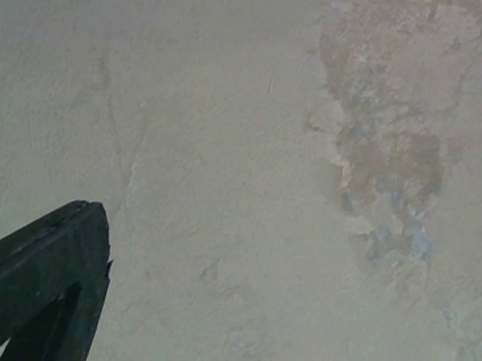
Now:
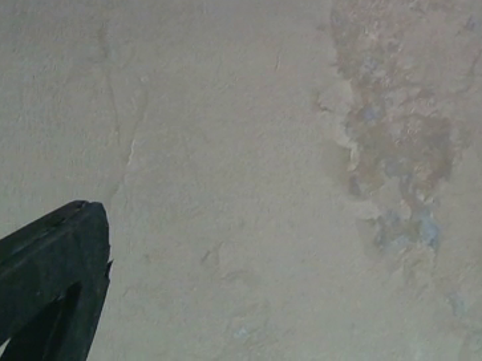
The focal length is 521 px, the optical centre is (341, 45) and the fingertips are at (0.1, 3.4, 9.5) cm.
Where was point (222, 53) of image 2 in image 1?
[217, 78]
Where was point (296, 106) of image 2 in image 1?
[289, 127]
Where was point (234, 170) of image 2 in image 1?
[230, 189]
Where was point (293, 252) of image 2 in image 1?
[288, 267]
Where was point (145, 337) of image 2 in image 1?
[146, 352]
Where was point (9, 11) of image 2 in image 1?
[17, 43]
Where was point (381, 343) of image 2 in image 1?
[376, 355]
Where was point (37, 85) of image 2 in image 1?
[43, 112]
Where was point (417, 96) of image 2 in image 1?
[406, 114]
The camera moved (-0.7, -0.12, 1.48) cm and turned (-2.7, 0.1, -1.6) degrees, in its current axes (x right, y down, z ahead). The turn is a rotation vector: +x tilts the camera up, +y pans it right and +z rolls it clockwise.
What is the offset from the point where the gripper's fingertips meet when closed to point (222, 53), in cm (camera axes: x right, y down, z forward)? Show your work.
In image 1: (217, 78)
Lens distortion: small
With the camera's turn undone = (217, 78) rotated by (2.7, -0.1, 1.6) degrees = (216, 50)
Shift in x = 216 - 222 = -6 px, too small to triangulate
Depth by eye ≈ 26.1 cm
Right of the camera = (x - centre x) · depth / focal length = (222 - 341) · 26.1 / 521 = -6.0 cm
Down from the camera = (y - centre y) · depth / focal length = (53 - 45) · 26.1 / 521 = 0.4 cm
Offset = (right, down, depth) - fingertips = (-6.0, 0.4, 26.1) - (0.1, 3.4, 9.5) = (-6.1, -3.0, 16.6) cm
Between the fingers? no
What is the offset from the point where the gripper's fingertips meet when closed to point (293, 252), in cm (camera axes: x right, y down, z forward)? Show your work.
In image 1: (288, 267)
Lens distortion: small, but the shift is too small to rely on once the turn is undone
Depth by eye ≈ 25.2 cm
Right of the camera = (x - centre x) · depth / focal length = (293 - 341) · 25.2 / 521 = -2.3 cm
Down from the camera = (y - centre y) · depth / focal length = (252 - 45) · 25.2 / 521 = 10.0 cm
Offset = (right, down, depth) - fingertips = (-2.3, 10.0, 25.2) - (0.1, 3.4, 9.5) = (-2.4, 6.6, 15.7) cm
Between the fingers? no
